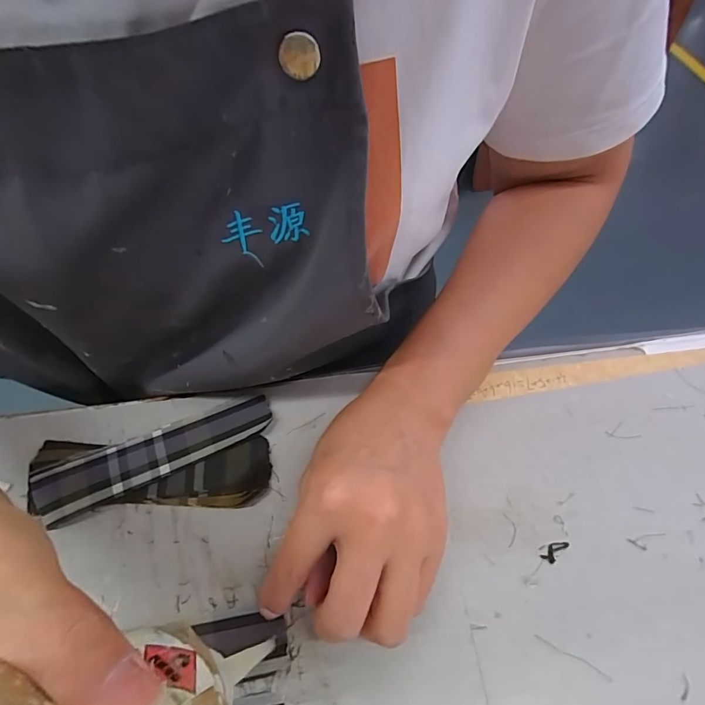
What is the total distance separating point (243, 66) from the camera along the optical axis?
14.9cm

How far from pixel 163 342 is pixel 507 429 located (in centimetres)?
21.2

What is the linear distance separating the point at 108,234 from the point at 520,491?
24.7cm

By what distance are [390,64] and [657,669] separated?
29.6cm

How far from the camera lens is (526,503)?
0.24m

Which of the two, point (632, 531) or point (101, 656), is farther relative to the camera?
point (632, 531)

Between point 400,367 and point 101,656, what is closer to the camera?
point 101,656

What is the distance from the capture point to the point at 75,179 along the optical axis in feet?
0.51

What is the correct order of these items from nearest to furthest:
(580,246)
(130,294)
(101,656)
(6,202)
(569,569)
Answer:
(101,656)
(6,202)
(130,294)
(569,569)
(580,246)

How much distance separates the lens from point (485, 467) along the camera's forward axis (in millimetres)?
254

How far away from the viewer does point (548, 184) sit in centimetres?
26.9

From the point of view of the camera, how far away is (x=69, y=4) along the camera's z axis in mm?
145

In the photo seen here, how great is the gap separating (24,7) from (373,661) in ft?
0.99

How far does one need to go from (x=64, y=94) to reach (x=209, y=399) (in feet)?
0.61

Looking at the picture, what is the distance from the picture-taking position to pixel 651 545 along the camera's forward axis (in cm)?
22.8

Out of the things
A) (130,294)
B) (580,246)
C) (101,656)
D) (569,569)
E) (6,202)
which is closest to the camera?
(101,656)

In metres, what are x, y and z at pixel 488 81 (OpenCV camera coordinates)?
(0.061, -0.122, 0.190)

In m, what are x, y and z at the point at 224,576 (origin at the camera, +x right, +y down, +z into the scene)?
(-0.070, 0.122, 0.231)

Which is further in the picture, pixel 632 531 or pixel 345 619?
pixel 632 531

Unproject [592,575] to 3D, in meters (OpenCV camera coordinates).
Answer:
(0.125, 0.116, 0.221)

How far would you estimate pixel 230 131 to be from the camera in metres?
0.17

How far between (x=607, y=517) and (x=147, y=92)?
0.946 ft

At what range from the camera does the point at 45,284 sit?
187mm
